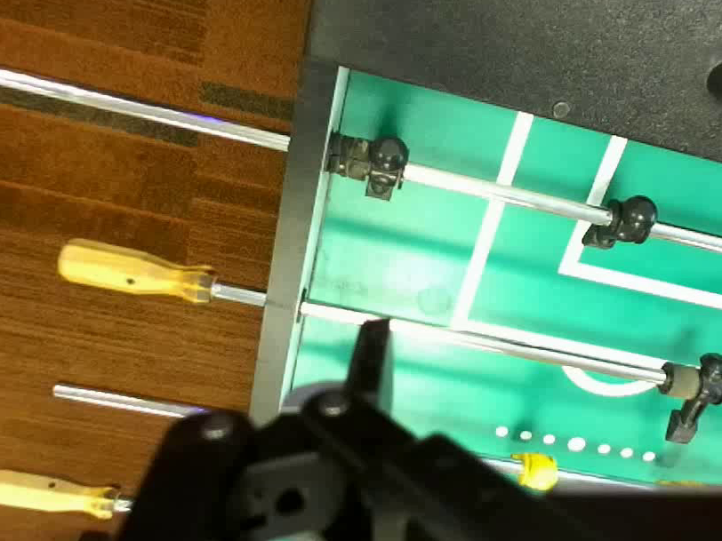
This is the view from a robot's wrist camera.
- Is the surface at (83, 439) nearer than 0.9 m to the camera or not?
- No.
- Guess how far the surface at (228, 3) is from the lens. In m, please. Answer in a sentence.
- That's 1.27 m.
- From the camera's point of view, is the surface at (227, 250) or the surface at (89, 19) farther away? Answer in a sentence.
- The surface at (227, 250) is further.
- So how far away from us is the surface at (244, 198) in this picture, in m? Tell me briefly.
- 1.46 m, roughly.
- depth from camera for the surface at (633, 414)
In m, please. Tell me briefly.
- 0.76 m, roughly.
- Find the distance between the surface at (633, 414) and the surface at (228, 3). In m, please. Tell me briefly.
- Around 1.03 m, point to point.
